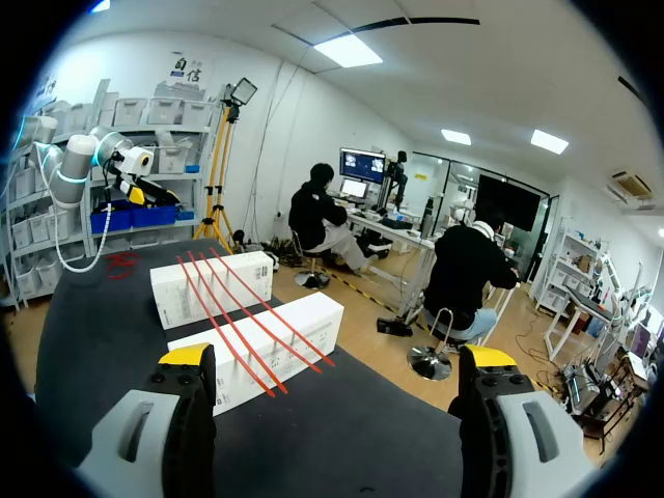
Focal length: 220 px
Operator: The strips seen at x=252, y=317 to the spot at pixel x=362, y=131, how far?
Robot: Roughly 4210 millimeters
Operator: The spot at pixel x=227, y=274 to the spot at pixel x=445, y=310, how far?
Robot: Roughly 1129 millimeters
Operator: The spot at pixel x=230, y=396 to the spot at pixel x=234, y=415, how far?
Robot: Roughly 37 millimeters
